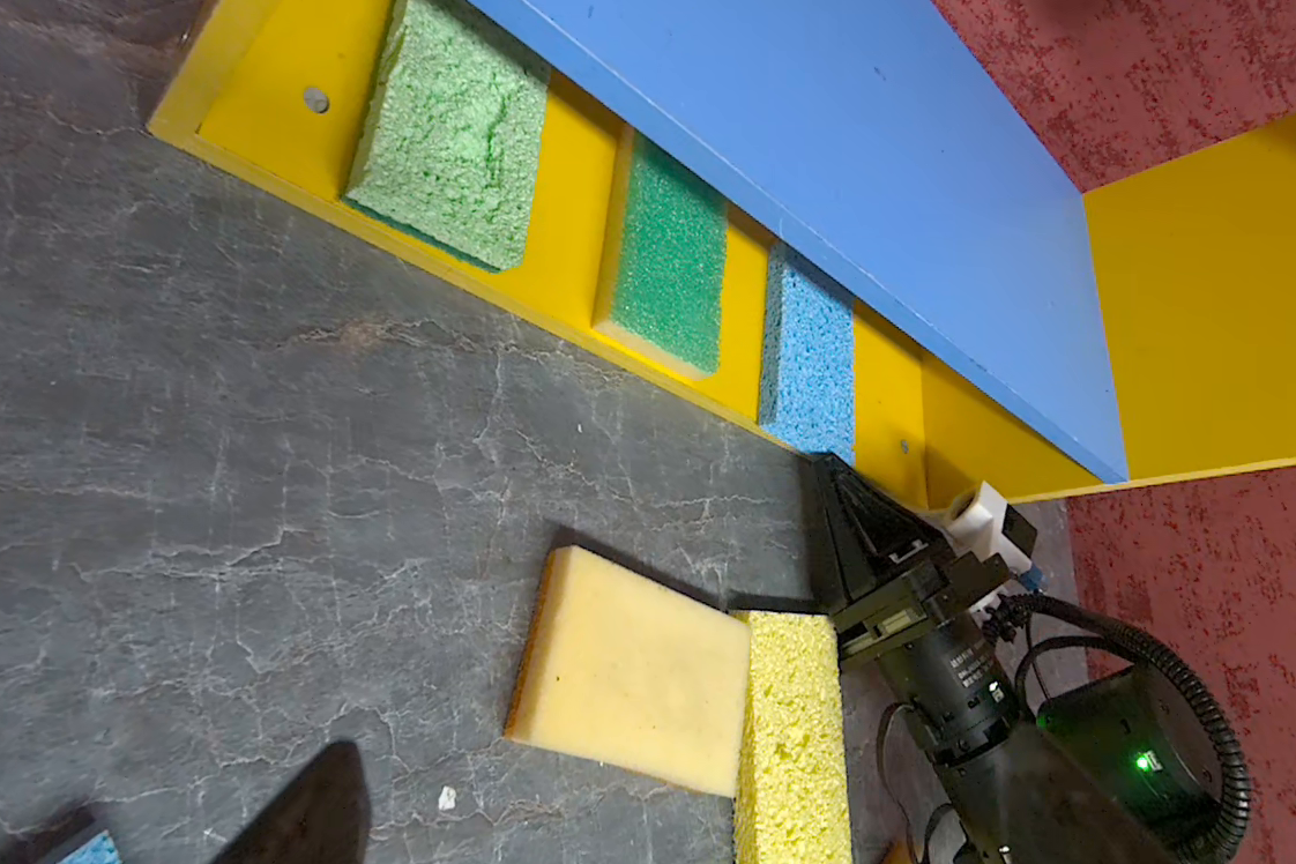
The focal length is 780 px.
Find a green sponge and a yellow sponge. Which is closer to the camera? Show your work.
Green sponge: pixel (444, 171), depth ≈ 30.9 cm
Yellow sponge: pixel (790, 816), depth ≈ 37.7 cm
Compare the depths: 30.9 < 37.7
Answer: green sponge
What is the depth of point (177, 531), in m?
0.241
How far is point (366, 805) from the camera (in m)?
0.096
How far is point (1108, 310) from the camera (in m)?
0.522
